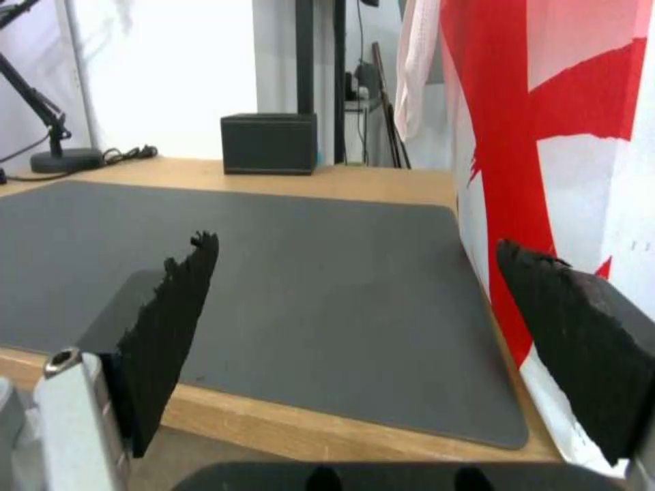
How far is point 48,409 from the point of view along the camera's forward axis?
6.4 centimetres

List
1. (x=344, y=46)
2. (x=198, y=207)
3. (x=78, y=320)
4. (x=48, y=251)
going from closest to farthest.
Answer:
(x=78, y=320) < (x=48, y=251) < (x=198, y=207) < (x=344, y=46)

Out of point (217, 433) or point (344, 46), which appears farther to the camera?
point (344, 46)

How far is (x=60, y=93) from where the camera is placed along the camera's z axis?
37.10 inches

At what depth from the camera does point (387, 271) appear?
1.289 ft

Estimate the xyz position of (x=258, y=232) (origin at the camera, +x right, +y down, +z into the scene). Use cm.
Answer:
(-10.3, -1.6, 49.0)

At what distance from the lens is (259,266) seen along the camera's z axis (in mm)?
404

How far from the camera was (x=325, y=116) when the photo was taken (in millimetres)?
1427

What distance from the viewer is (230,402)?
0.24 meters

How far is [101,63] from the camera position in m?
0.93

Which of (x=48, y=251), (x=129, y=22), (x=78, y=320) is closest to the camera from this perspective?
(x=78, y=320)

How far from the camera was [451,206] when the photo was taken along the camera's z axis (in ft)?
1.89

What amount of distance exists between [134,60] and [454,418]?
1.04 m

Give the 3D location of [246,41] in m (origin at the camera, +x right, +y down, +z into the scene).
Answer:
(-0.206, -0.389, 0.835)

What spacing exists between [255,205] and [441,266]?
328 millimetres

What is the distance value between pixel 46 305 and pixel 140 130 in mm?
739

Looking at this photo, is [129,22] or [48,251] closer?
[48,251]

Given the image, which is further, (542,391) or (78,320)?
(78,320)

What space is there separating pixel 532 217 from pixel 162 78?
3.202 feet

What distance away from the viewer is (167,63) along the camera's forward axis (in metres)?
0.89

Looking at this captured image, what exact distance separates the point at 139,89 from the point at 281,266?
78.8 cm

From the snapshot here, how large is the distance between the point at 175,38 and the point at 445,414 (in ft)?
3.10

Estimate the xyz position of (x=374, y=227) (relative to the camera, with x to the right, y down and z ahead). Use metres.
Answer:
(0.070, -0.022, 0.504)
